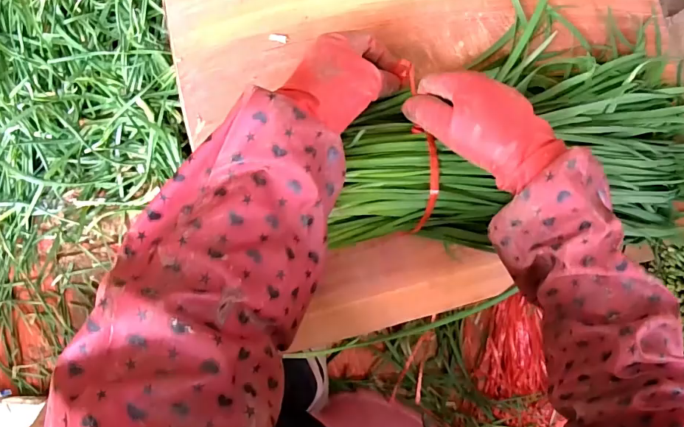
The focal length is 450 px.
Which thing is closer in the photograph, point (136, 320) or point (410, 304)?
point (136, 320)

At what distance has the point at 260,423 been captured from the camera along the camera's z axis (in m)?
0.22

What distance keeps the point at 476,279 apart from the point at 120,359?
1.150ft

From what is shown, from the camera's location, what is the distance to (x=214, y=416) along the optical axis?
20.7cm

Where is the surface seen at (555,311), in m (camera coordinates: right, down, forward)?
(0.149, 0.066, 0.287)

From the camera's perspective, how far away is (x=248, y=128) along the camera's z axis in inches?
10.28

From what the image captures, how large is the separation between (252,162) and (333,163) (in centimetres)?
5.9

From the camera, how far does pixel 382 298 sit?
42.8cm

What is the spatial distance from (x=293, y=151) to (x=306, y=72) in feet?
0.26

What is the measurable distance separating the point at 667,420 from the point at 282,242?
0.27 m

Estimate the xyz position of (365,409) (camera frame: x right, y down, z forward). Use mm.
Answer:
(33, 310, 670)

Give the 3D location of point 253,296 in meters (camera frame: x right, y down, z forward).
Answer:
(-0.049, 0.044, 0.241)

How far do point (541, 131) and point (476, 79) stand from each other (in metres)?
0.06

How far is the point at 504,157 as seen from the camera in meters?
0.29

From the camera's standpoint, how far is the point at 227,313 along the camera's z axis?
0.24m

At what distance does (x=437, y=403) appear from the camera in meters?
0.71

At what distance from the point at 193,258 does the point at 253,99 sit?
0.10 m

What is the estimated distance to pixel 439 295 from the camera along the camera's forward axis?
1.433ft

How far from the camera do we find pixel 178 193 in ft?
0.85
